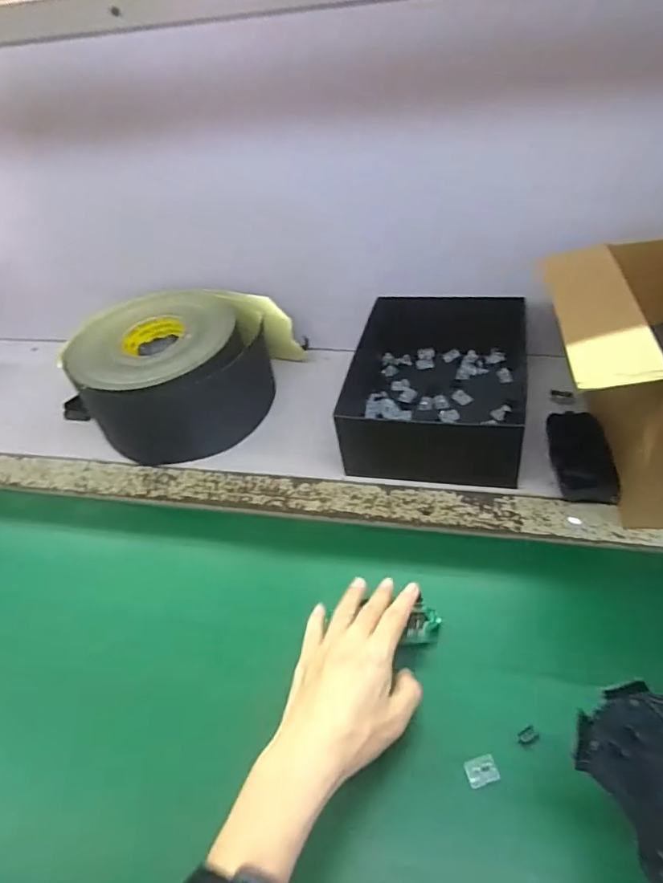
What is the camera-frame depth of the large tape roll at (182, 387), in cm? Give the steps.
Edges: (60, 356), (305, 356)
Real size parallel to the image plane ≈ 30.3 cm
Size in the image = 305 - 60 = 245 px
Focal length ≈ 540 px
Depth = focal length * real size / size in the image = 540 * 30.3 / 245 = 66.8 cm
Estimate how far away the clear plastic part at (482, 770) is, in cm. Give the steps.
Edges: (466, 777), (497, 765)
Real size parallel to the image plane ≈ 2.2 cm
Size in the image = sqrt((497 - 466)^2 + (777 - 765)^2) = 33 px
Depth = focal length * real size / size in the image = 540 * 2.2 / 33 = 36.0 cm
